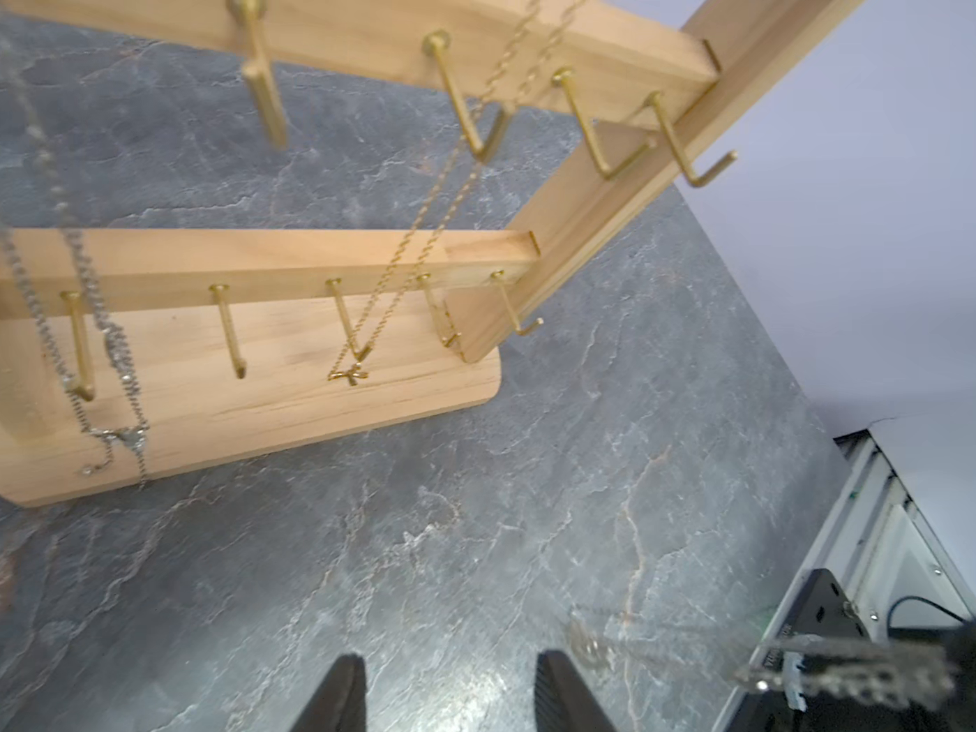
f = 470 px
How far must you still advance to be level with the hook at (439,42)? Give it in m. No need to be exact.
0.07 metres
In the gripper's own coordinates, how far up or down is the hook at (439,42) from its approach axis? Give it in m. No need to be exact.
up by 0.11 metres
